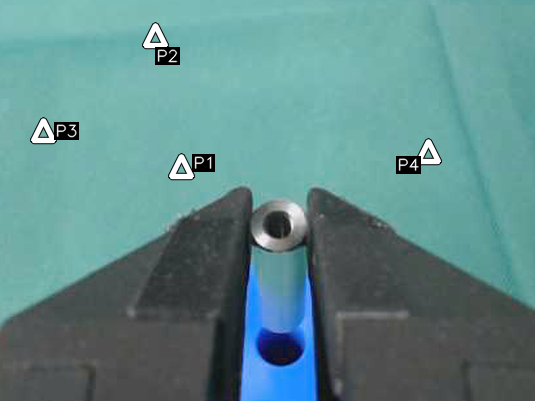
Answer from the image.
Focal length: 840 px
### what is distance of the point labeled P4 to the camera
0.315 m

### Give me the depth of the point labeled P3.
0.323 m

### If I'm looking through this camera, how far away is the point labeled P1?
0.314 m

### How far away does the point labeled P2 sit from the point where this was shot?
0.345 m

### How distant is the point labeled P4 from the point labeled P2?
0.121 m

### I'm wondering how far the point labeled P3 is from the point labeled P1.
0.056 m

